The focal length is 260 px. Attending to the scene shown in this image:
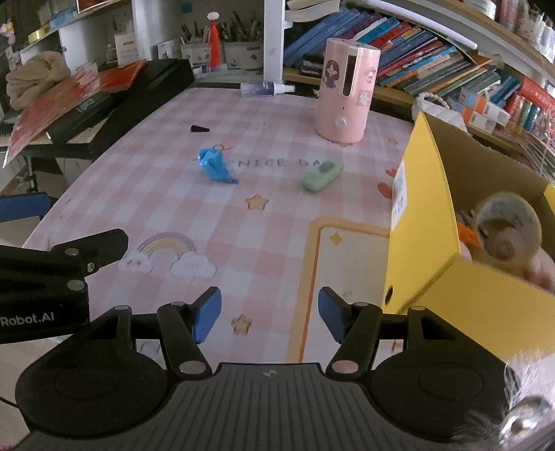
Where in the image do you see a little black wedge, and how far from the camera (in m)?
[199,129], 0.402 m

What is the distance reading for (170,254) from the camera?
246mm

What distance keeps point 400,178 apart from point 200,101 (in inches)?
16.92

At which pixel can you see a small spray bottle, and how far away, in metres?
[265,88], 0.496 metres

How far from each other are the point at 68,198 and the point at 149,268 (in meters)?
0.208

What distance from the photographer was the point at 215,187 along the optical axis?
31.1 centimetres

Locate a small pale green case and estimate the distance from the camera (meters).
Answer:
(323, 175), 0.305 meters

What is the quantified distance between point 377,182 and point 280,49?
0.369m

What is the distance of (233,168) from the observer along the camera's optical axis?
1.105 feet

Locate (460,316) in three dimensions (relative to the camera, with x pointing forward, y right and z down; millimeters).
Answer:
(140, 138, 62)

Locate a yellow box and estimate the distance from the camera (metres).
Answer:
(430, 236), 0.153 metres

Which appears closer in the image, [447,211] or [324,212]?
[447,211]

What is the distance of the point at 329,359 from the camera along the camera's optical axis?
18.5 cm

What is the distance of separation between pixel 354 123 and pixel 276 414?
404 mm

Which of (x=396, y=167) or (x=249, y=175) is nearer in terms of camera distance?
(x=249, y=175)

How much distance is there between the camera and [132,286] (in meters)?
0.220

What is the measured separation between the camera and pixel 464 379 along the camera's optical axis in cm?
4.0

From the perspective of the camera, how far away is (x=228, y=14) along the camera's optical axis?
59.5 cm

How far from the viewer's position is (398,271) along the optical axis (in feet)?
0.661

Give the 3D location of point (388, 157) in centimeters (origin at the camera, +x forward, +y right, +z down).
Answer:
(37.8, 19.6, -11.9)

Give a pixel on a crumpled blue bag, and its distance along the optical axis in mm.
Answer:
(215,167), 296 mm

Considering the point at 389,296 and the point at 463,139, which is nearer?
the point at 389,296
